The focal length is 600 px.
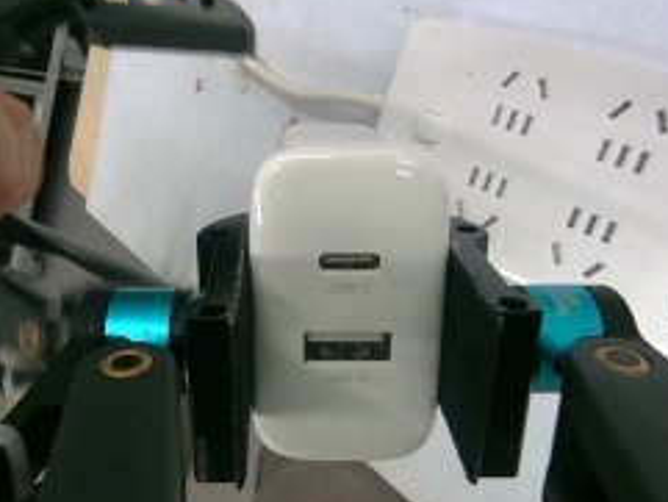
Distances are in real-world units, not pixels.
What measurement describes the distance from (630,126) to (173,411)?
19.6 cm

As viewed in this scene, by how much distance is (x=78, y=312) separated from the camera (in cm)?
8.5

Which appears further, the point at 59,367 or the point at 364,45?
the point at 364,45

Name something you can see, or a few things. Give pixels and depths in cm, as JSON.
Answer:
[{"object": "white USB charger", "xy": [350, 298], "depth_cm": 9.8}]

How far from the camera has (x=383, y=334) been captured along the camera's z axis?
0.10m

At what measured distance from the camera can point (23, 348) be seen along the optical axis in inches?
5.75

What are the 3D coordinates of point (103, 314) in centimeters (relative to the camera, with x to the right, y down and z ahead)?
(-3.3, 0.9, 8.3)

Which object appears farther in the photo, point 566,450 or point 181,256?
point 181,256

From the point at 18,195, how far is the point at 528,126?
18.6cm

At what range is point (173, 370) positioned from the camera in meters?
0.07

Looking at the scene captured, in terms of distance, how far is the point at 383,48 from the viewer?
307 mm

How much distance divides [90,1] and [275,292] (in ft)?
0.31

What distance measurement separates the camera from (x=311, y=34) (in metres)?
0.34

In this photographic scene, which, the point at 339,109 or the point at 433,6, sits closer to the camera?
the point at 433,6

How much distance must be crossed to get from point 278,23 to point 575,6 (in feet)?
0.57

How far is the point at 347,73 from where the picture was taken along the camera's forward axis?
1.059ft

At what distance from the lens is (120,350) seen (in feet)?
0.23

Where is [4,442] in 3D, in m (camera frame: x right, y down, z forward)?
(-0.036, 0.021, 0.063)
